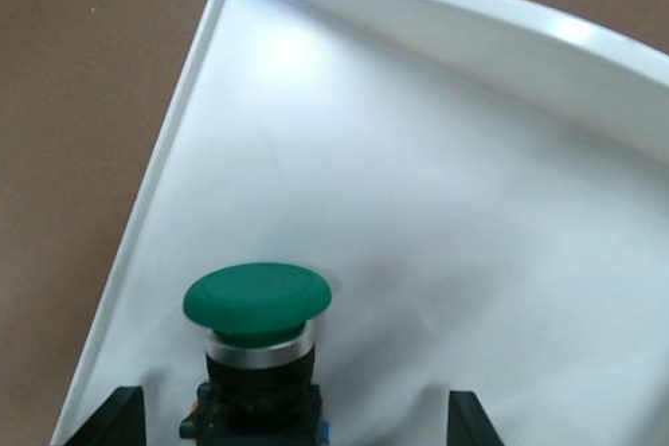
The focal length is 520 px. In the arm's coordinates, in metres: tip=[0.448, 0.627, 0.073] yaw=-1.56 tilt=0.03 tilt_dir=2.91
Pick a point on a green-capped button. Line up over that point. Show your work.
Green-capped button: at (259, 409)
Where the gripper would land: (301, 403)
Error right in the image ≈ -0.010 m
Error up in the image ≈ 0.006 m
Image right, in the arm's axes = (cos(yaw), sin(yaw)) = (cos(-1.56), sin(-1.56)) = (0.011, -1.000)
Image up, in the arm's axes = (-sin(yaw), cos(yaw)) = (1.000, 0.011)
Move = error right × image right + error up × image up = -0.010 × (0.011, -1.000) + 0.006 × (1.000, 0.011) = (0.006, 0.010) m
Target = tip + move = (0.448, 0.627) + (0.006, 0.010) = (0.454, 0.637) m
Distance to move = √(0.006² + 0.010²) = 0.012 m
Lined up already (within 0.02 m)? 0.012 < 0.02, so yes
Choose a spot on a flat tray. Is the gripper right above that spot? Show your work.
Flat tray: at (466, 199)
Where the gripper would land: (301, 403)
Error right in the image ≈ 0.058 m
Error up in the image ≈ 0.060 m
Image right, in the arm's axes = (cos(yaw), sin(yaw)) = (cos(-1.56), sin(-1.56)) = (0.011, -1.000)
Image up, in the arm's axes = (-sin(yaw), cos(yaw)) = (1.000, 0.011)
Move = error right × image right + error up × image up = 0.058 × (0.011, -1.000) + 0.060 × (1.000, 0.011) = (0.061, -0.057) m
Target = tip + move = (0.448, 0.627) + (0.061, -0.057) = (0.509, 0.570) m
Distance to move = √(0.061² + (-0.057)²) = 0.083 m
Lined up (within 0.02 m)? 0.083 ≥ 0.02, so no
